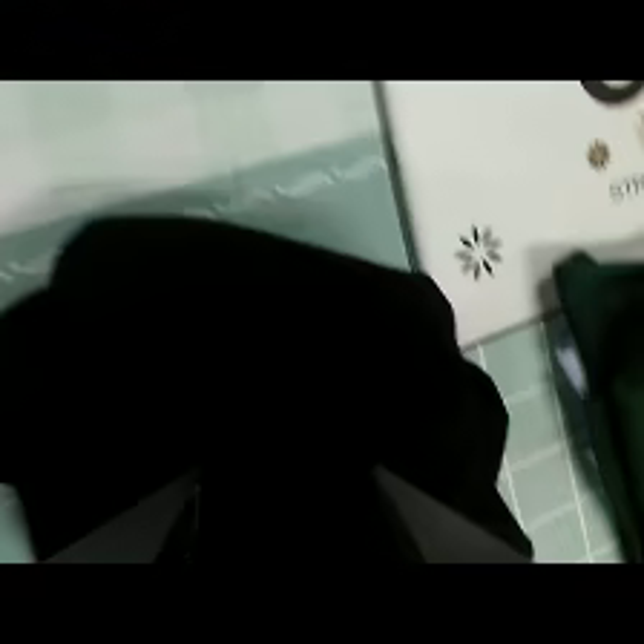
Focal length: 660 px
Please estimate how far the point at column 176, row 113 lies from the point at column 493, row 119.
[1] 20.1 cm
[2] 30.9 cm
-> 1
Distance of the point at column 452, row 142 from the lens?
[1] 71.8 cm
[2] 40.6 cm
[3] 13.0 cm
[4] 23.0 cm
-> 2
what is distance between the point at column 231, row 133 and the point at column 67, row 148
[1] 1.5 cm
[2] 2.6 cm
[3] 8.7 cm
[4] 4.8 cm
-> 3
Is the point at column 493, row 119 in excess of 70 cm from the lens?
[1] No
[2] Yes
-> 1
